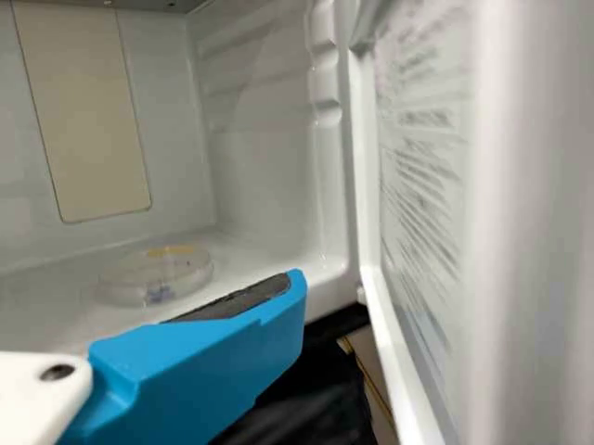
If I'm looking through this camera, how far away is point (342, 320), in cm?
About 36.6 centimeters from the camera.

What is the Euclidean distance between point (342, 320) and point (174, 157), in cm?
Estimated: 27.1 centimeters.

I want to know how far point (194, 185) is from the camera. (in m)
About 0.502 meters from the camera.

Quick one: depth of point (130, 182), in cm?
That's 46.2 centimeters.

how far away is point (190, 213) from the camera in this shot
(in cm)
Roughly 50.4 centimeters.

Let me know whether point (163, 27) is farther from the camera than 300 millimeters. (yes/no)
Yes

